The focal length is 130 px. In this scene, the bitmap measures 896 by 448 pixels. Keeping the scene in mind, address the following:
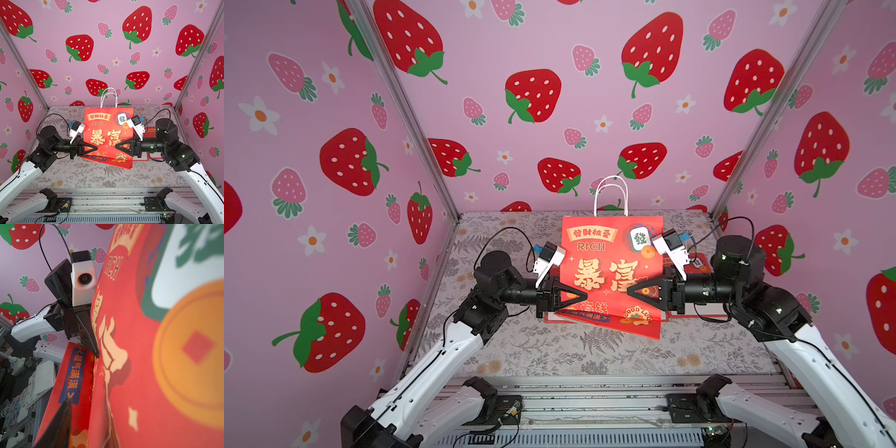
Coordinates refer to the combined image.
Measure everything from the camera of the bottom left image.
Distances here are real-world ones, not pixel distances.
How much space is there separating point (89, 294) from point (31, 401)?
86.7 cm

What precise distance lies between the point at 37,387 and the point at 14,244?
74.9 centimetres

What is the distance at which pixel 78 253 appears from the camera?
185 mm

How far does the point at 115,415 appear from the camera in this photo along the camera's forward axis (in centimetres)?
8.5

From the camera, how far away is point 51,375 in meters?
0.79

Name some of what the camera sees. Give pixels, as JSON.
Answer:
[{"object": "panel", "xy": [167, 379]}]

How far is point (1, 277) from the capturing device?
519mm

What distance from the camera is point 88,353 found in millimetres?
217

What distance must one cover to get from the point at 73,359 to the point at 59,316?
0.15 metres

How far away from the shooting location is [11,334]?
37.8cm

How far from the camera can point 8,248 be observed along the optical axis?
1.589ft

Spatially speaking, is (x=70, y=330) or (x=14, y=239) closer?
(x=70, y=330)

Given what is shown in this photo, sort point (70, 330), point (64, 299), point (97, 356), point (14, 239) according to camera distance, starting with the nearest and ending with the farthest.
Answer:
point (97, 356) → point (70, 330) → point (64, 299) → point (14, 239)

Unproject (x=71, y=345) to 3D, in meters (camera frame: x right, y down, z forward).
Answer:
(-0.073, 0.016, 0.217)

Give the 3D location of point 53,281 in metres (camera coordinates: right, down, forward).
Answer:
(-0.130, -0.112, 0.258)

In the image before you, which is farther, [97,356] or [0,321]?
[0,321]

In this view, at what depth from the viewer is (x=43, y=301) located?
0.64m

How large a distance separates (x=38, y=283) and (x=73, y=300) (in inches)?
20.47
